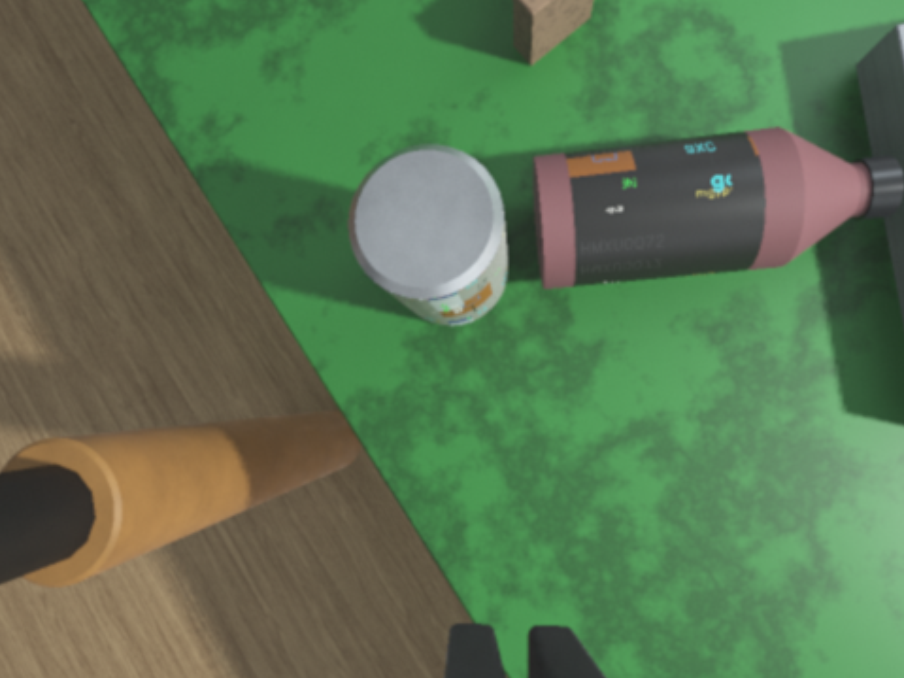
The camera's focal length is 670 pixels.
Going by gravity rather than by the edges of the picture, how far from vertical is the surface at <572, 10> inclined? 0 deg
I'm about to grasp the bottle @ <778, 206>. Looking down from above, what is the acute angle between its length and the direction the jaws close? 5 deg
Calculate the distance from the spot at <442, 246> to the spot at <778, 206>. 16 cm
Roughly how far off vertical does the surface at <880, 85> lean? 0 deg
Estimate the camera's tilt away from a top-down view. 7 deg
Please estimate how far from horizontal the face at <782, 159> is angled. 16 deg
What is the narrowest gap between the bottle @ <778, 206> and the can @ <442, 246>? 2 cm
